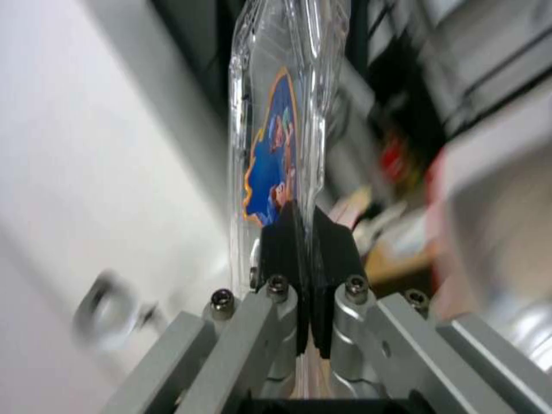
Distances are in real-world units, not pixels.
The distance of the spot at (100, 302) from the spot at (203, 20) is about 65.5 cm.
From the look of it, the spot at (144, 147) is 84.2 cm from the camera.
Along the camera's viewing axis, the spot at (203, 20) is 84.7 cm out.
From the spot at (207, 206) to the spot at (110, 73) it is 40.7 cm.
